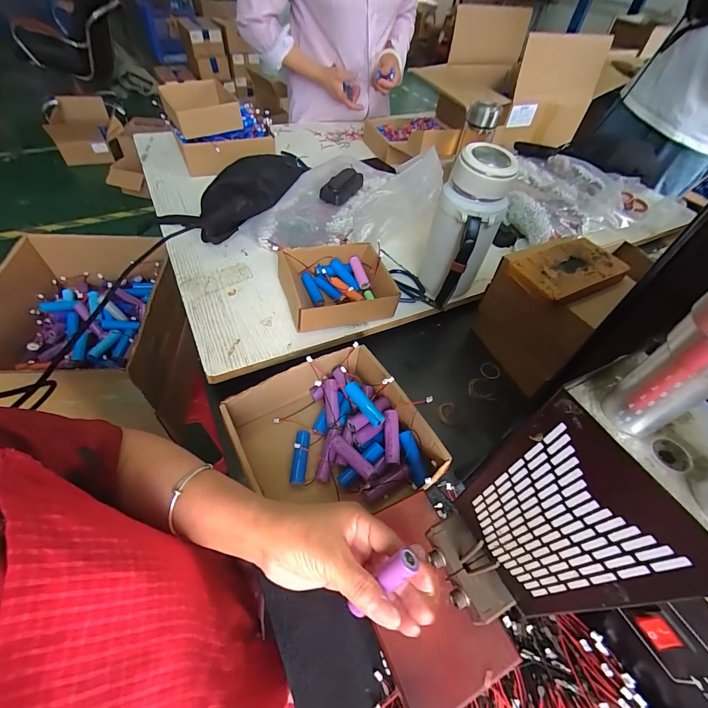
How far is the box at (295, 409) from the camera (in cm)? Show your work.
Endpoints: (243, 476), (417, 409)
Actual size ≈ 23.1 cm
Size in pixels = √((417 − 243)² + (476 − 409)²) = 186 px
Focal length ≈ 350 px
Distance = focal length × actual size ÷ size in pixels = 350 × 23.1 ÷ 186 = 43.5 cm
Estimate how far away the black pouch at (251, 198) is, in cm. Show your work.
Endpoints: (200, 236), (304, 163)
Actual size ≈ 23.4 cm
Size in pixels = √((304 − 200)² + (236 − 163)²) = 127 px
Distance = focal length × actual size ÷ size in pixels = 350 × 23.4 ÷ 127 = 64.5 cm
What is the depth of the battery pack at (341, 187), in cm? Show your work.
Endpoints: (325, 202), (356, 171)
Actual size ≈ 8.6 cm
Size in pixels = √((356 − 325)² + (202 − 171)²) = 44 px
Distance = focal length × actual size ÷ size in pixels = 350 × 8.6 ÷ 44 = 68.4 cm
